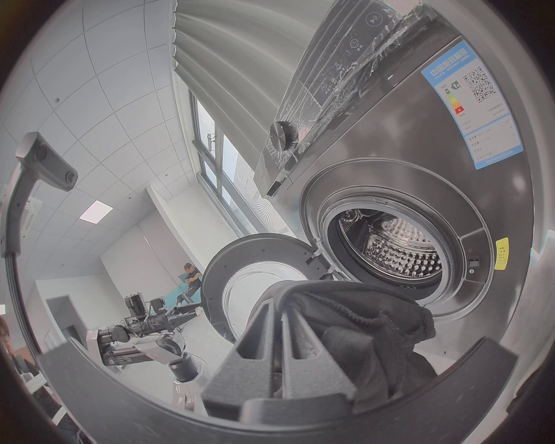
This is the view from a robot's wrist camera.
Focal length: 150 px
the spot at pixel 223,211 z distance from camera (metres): 3.65
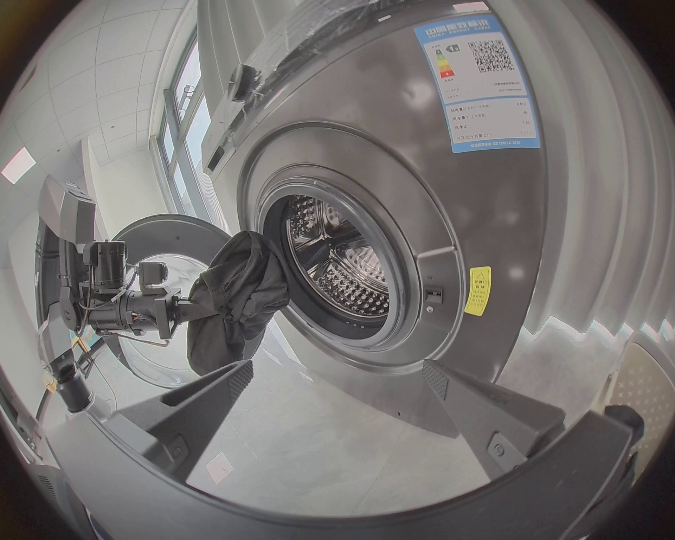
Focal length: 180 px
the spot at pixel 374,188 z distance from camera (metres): 0.17
